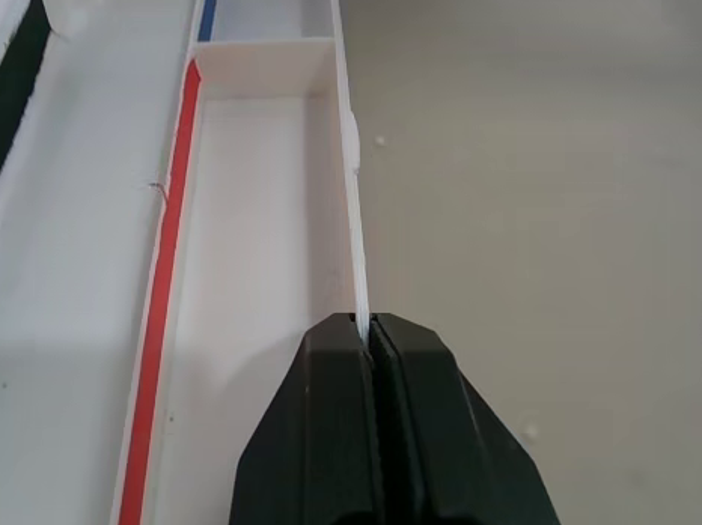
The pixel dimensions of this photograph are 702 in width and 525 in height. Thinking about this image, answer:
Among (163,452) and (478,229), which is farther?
(478,229)

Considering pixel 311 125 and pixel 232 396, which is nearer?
pixel 232 396

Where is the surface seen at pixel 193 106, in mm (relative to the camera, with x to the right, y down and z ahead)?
(-38, -38, 144)

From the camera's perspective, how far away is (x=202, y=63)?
15.0 centimetres

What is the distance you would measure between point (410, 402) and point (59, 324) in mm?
82

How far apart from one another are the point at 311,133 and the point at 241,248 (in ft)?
0.128

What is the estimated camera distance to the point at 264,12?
0.533 ft

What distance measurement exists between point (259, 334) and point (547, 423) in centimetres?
5.8

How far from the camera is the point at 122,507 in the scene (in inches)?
3.60

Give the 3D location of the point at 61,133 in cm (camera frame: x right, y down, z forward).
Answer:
(-7.2, -3.2, 14.6)

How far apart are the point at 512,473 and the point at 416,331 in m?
0.037

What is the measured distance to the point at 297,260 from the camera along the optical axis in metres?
0.129

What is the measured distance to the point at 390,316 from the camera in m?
0.108

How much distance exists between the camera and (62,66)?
15.9 cm

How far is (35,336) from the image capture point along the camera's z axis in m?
0.116

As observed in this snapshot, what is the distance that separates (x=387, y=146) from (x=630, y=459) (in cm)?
8.4

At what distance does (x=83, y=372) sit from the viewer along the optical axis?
11.1cm

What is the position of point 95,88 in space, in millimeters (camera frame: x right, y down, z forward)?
(-68, -46, 156)

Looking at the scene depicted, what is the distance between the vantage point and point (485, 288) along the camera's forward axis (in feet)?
0.428

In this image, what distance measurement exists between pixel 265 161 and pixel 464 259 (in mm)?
53
